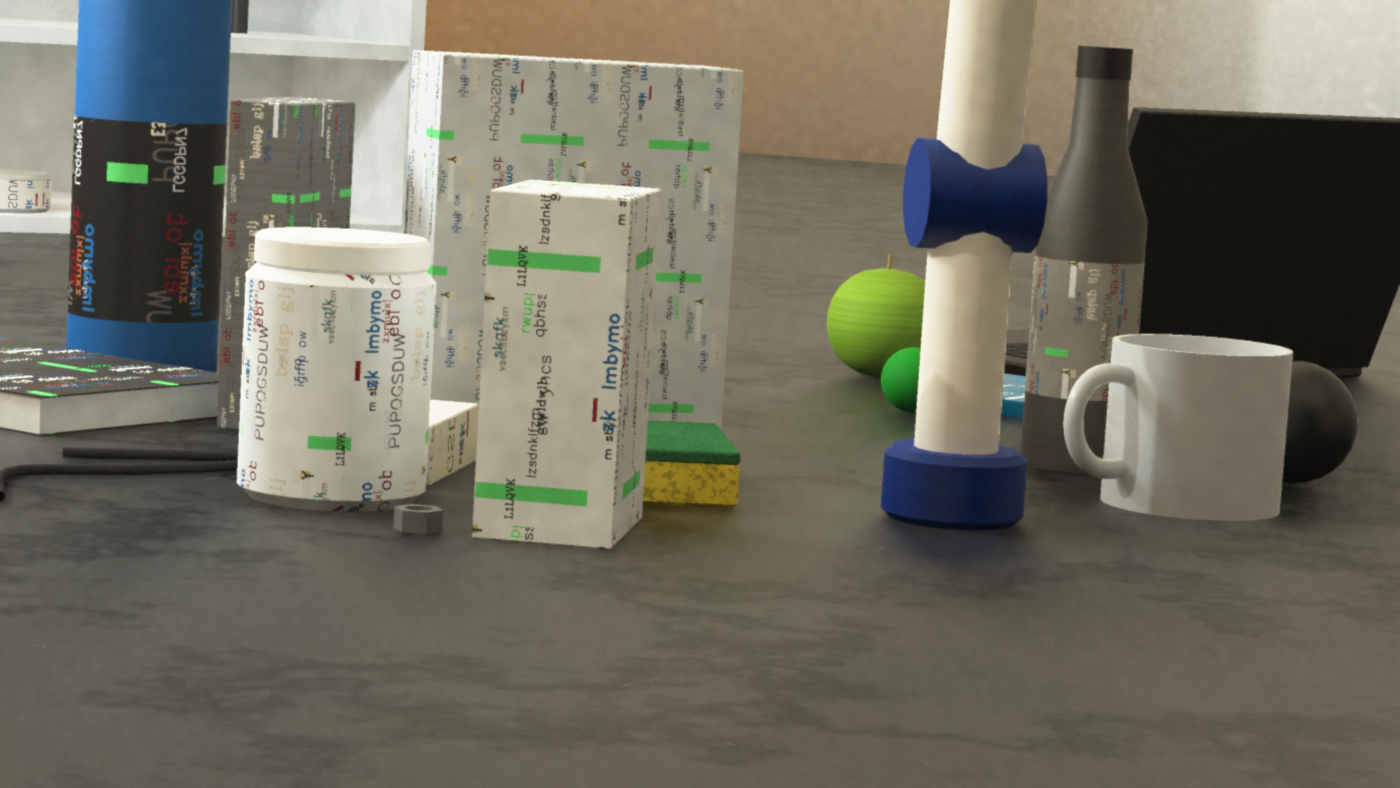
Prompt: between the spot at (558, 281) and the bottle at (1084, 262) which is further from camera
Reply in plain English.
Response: It would be the bottle at (1084, 262).

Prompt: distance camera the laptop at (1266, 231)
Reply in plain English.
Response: Maybe 2.18 meters.

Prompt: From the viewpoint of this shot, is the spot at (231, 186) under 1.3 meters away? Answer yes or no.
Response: no

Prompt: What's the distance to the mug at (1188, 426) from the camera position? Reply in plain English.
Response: Estimated at 1.59 meters.

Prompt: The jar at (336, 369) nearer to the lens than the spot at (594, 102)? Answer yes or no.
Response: yes

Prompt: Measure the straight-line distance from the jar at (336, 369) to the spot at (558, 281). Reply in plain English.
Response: Best guess: 0.12 meters.

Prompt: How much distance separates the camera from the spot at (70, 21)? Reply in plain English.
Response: Depth: 3.17 meters.

